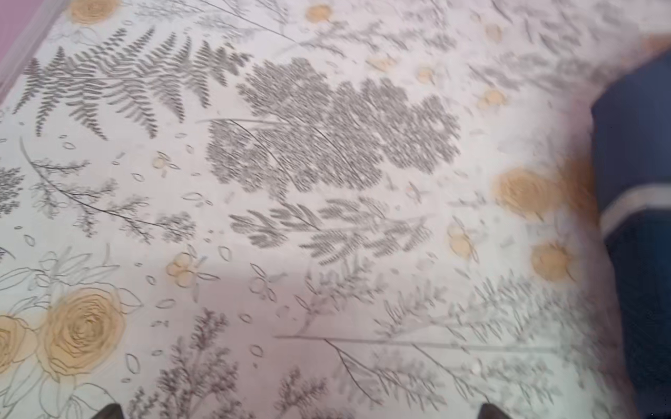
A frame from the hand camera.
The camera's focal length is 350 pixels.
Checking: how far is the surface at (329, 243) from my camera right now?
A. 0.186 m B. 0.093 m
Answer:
A. 0.186 m
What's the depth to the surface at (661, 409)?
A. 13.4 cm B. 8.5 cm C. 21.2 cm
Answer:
A. 13.4 cm
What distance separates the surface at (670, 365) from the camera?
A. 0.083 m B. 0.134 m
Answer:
B. 0.134 m
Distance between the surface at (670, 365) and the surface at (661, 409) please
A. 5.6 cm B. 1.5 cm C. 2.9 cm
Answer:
B. 1.5 cm
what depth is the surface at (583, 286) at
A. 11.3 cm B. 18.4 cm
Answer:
B. 18.4 cm
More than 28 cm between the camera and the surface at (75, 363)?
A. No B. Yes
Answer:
A. No
